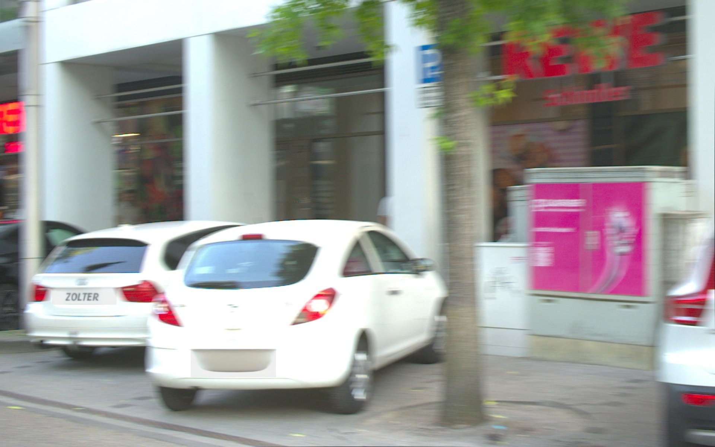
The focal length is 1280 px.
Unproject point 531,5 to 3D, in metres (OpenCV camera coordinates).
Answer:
(1.13, -1.36, 8.18)

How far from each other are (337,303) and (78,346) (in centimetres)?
438

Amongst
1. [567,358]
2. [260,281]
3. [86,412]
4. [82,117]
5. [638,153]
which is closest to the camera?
[260,281]

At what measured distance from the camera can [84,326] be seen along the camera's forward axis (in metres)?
12.6

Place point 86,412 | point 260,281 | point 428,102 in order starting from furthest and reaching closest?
point 428,102 > point 86,412 > point 260,281

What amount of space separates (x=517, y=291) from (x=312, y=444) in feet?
13.5

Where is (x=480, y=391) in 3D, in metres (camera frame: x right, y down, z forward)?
(0.90, 1.23, 9.19)

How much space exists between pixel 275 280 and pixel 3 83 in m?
15.3

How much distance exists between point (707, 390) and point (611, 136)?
10578mm

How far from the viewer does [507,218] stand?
18258 mm

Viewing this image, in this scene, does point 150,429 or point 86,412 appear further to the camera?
point 86,412

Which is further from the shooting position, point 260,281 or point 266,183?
point 266,183

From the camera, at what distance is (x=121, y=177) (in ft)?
68.2

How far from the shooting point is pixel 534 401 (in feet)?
33.6

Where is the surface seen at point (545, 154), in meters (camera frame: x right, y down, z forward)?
(2.64, -0.89, 17.72)

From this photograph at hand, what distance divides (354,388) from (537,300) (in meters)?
3.26

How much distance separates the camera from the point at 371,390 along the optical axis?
984 centimetres

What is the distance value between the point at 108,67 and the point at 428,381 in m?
11.1

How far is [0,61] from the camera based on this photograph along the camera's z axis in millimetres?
22246

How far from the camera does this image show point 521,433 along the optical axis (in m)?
9.15

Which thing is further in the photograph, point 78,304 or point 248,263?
point 78,304

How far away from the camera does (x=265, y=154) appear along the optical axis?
17628mm

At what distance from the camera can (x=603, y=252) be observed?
1164 cm
